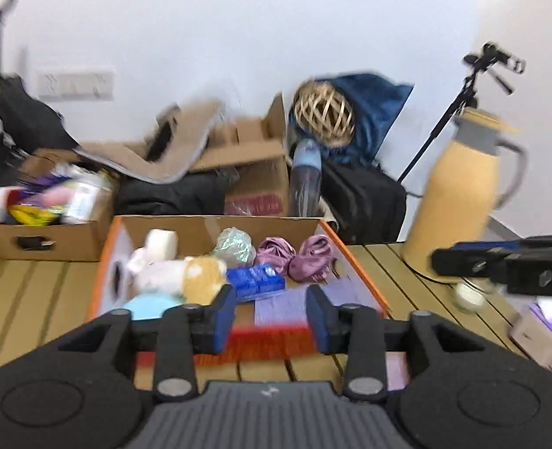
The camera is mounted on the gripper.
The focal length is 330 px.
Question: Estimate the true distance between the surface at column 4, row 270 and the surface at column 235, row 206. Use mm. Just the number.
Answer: 469

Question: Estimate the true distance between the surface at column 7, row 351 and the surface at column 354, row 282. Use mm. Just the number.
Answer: 453

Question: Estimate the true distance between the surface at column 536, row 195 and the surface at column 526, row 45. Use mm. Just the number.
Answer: 835

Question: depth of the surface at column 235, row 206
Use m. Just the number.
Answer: 0.681

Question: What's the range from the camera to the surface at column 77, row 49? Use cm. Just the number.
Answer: 74.0

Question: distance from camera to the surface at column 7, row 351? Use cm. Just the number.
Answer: 26.3

